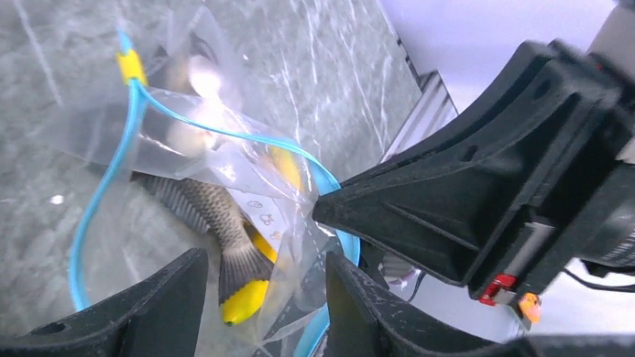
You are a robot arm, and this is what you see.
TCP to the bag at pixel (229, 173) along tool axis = 57mm
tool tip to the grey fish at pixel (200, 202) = 180mm
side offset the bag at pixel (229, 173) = left: 20mm
